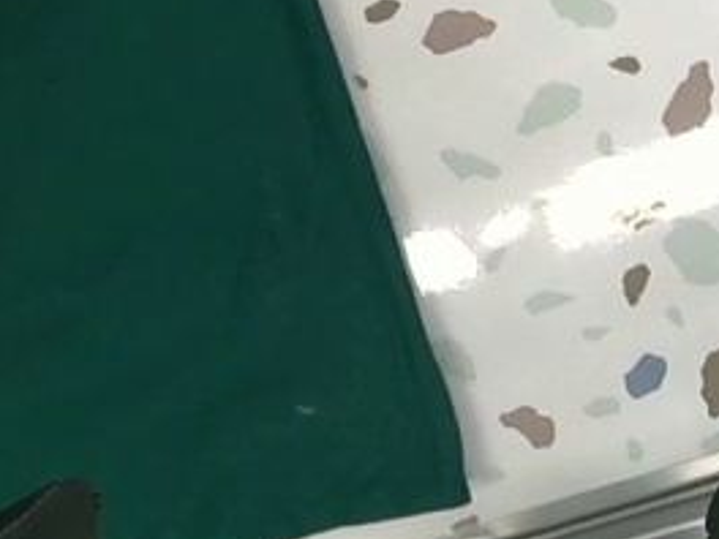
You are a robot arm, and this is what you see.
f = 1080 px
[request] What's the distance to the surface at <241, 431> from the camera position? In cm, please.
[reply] approx. 35.6 cm
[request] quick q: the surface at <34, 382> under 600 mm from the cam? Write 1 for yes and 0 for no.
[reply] 1
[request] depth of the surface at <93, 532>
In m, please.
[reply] approx. 0.150 m
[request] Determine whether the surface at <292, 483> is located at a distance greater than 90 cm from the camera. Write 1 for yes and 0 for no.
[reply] 0
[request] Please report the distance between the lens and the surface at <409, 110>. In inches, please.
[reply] approx. 12.9 in
